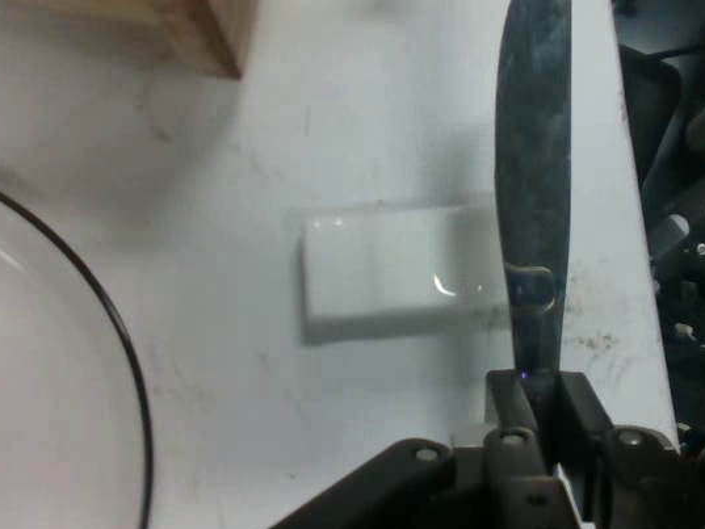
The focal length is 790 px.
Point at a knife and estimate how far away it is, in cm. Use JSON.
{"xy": [533, 169], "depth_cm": 17.9}
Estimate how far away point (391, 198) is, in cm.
25.0
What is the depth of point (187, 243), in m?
0.246
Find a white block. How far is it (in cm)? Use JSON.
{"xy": [393, 280], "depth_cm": 23.1}
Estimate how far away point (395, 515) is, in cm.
11.9
